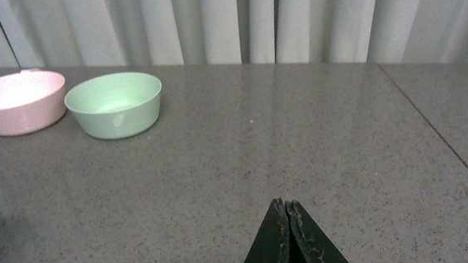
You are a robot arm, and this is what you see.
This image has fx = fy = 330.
Would the hand remain short of the shallow pink bowl at (7,113) following a 60 centimetres forward move along its axis? (yes/no)
no

distance left right from fingers to the green bowl at (124,113)? (Unit: centimeters) No need to be exact.
left: 15 centimetres

how much further forward from the jaw tips to the green bowl at (124,113)
(Unit: centimeters) No need to be exact.
~27 centimetres

Can you confirm the shallow pink bowl at (7,113) lies to the right of the end effector? (yes/no)
no

